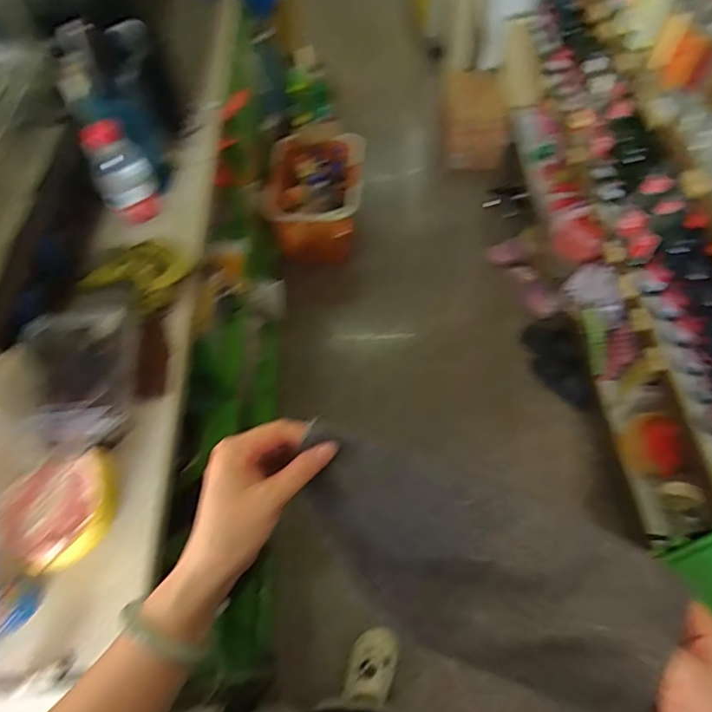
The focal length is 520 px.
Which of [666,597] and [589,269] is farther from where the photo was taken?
[589,269]

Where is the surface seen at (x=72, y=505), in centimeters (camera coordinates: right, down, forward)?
(-32.5, 17.2, 60.7)

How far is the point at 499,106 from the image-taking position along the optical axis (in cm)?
211.8

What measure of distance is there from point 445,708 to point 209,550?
1.210m

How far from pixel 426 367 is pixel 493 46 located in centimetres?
133.9

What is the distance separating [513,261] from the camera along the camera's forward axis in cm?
189.7

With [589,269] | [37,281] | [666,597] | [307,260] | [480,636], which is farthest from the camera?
[307,260]

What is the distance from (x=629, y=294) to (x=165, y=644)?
1.338 meters

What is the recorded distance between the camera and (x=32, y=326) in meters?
0.670

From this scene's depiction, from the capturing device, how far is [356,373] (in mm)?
1621

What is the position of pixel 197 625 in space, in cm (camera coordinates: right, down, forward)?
(-10.6, 18.1, 34.6)

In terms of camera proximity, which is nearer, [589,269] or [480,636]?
[480,636]

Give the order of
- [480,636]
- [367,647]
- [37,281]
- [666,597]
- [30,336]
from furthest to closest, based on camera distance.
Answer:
[367,647]
[37,281]
[30,336]
[480,636]
[666,597]

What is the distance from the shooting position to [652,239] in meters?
1.218

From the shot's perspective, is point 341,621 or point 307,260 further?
point 307,260

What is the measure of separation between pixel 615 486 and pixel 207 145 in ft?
4.542

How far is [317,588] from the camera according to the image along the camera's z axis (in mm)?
1399

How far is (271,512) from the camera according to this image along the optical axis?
1.160 feet

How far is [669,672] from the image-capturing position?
27.6 cm

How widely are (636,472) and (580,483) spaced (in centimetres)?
17.5

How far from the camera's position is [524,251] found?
1934mm

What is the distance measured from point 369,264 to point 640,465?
3.998ft

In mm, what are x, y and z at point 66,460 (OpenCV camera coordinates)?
(-349, 127, 640)
